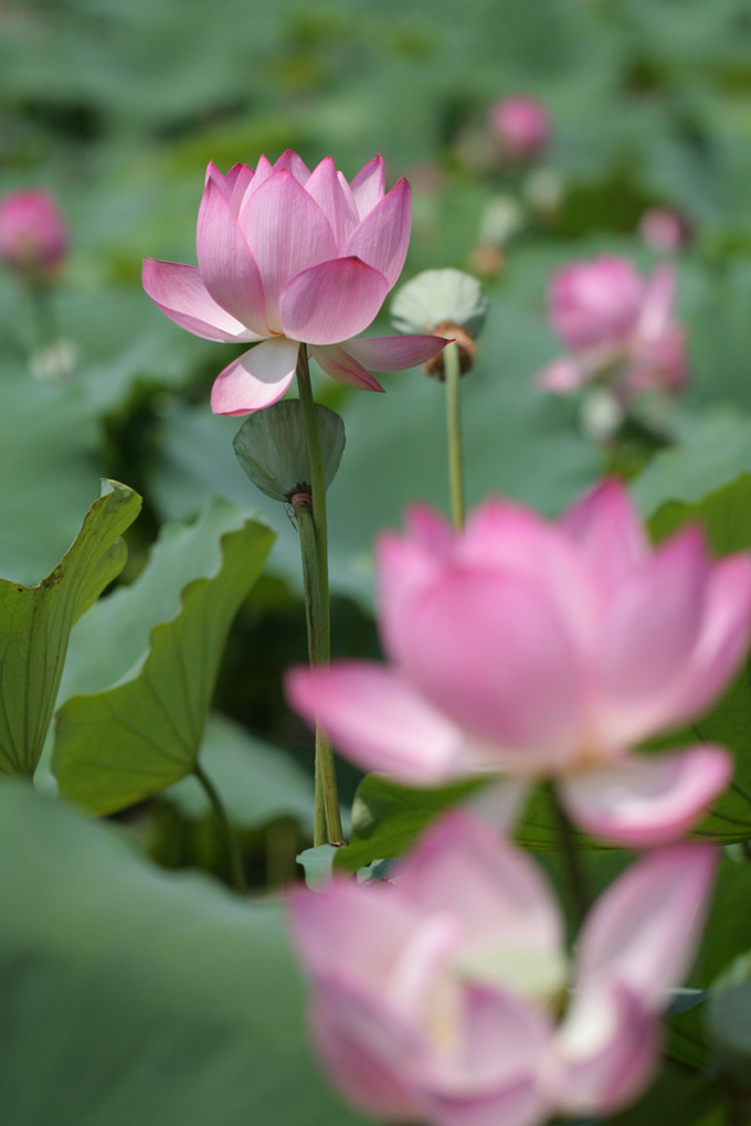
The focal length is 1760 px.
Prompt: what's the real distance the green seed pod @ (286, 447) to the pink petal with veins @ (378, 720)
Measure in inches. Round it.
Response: 15 inches

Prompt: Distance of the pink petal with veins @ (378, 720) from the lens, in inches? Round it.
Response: 33 inches

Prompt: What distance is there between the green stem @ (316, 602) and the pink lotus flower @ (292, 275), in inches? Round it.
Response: 9 inches

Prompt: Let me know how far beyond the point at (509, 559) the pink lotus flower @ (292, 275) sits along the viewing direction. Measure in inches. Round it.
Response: 12 inches

